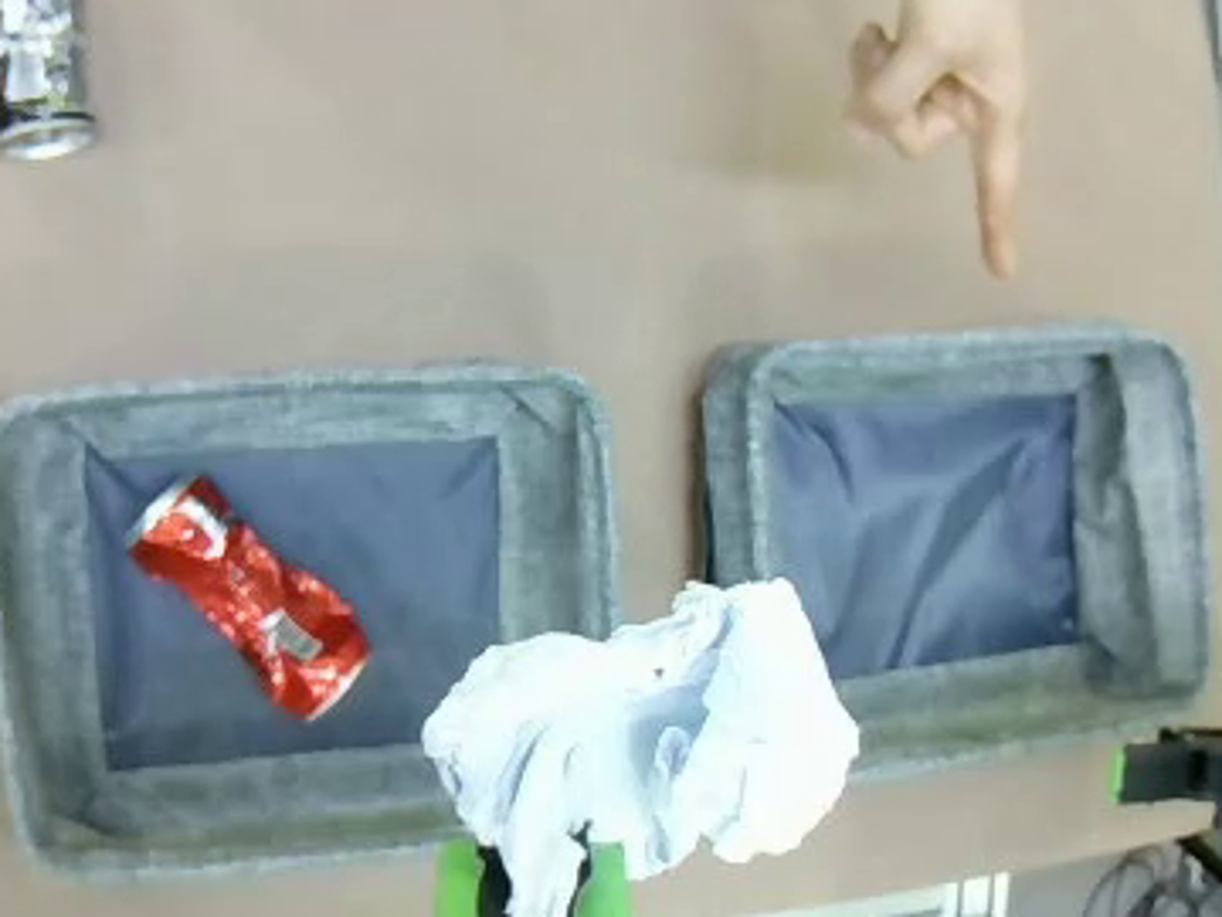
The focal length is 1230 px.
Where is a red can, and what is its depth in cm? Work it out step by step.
Pixel: (300, 636)
Edge pixels: (158, 496), (346, 688)
Apparent size = √((346 - 158)² + (688 - 496)²) = 269 px
Real size ≈ 12.5 cm
Distance = focal length · real size / apparent size = 1230 · 12.5 / 269 = 57.2 cm
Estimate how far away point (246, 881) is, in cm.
63.0
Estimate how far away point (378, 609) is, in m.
0.623
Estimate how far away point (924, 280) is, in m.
0.666
